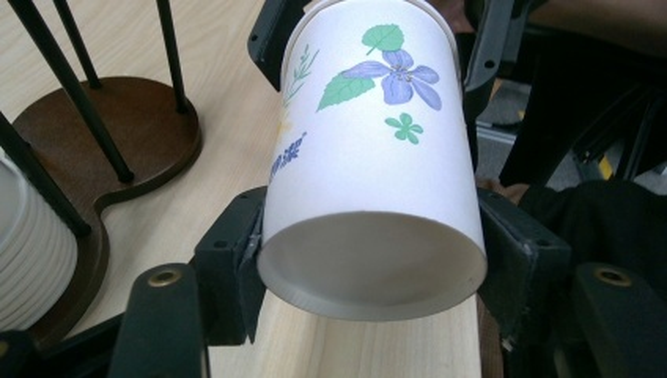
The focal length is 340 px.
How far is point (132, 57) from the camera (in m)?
0.280
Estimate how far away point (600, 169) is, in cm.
130.9
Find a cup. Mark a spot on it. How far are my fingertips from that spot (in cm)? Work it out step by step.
Where the fingertips would meet: at (362, 211), depth ≈ 11.4 cm
Cup: at (373, 255), depth ≈ 6.8 cm
Forward = object depth − fingertip depth = 6.8 − 11.4 = -4.6 cm
Right of the fingertips ≈ -0.2 cm
Down from the fingertips ≈ 0.6 cm
Distance = √(forward² + right² + down²) = √((-4.6)² + (-0.2)² + 0.6²) = 4.6 cm
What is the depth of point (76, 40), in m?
0.210
